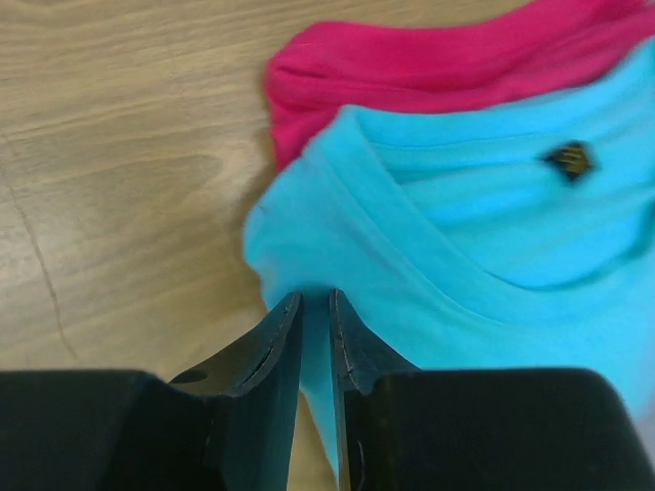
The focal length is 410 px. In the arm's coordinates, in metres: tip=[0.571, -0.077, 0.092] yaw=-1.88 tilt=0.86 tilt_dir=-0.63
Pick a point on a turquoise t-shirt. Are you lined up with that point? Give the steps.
Turquoise t-shirt: at (478, 260)
Spot straight below the gripper: (306, 295)
Offset right in the image: about 0.080 m
Offset up in the image: about 0.011 m
Image right, in the arm's axes = (cos(yaw), sin(yaw)) = (cos(-1.88), sin(-1.88)) = (-0.304, -0.953)
Image up, in the arm's axes = (-sin(yaw), cos(yaw)) = (0.953, -0.304)
Move = offset right * image right + offset up * image up = 0.080 * (-0.304, -0.953) + 0.011 * (0.953, -0.304) = (-0.014, -0.080) m
Goal = tip + move = (0.571, -0.077) + (-0.014, -0.080) = (0.557, -0.157) m
Length of the move = sqrt((-0.014)^2 + (-0.080)^2) = 0.081 m
Lined up (within 0.02 m)? 0.081 >= 0.02, so no
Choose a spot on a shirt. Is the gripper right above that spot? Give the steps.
Shirt: at (551, 45)
Spot straight below the gripper: (306, 295)
Offset right in the image: about 0.134 m
Offset up in the image: about 0.117 m
Image right, in the arm's axes = (cos(yaw), sin(yaw)) = (cos(-1.88), sin(-1.88)) = (-0.304, -0.953)
Image up, in the arm's axes = (-sin(yaw), cos(yaw)) = (0.953, -0.304)
Move = offset right * image right + offset up * image up = 0.134 * (-0.304, -0.953) + 0.117 * (0.953, -0.304) = (0.071, -0.163) m
Goal = tip + move = (0.571, -0.077) + (0.071, -0.163) = (0.642, -0.240) m
Length of the move = sqrt(0.071^2 + (-0.163)^2) = 0.178 m
Lined up (within 0.02 m)? 0.178 >= 0.02, so no
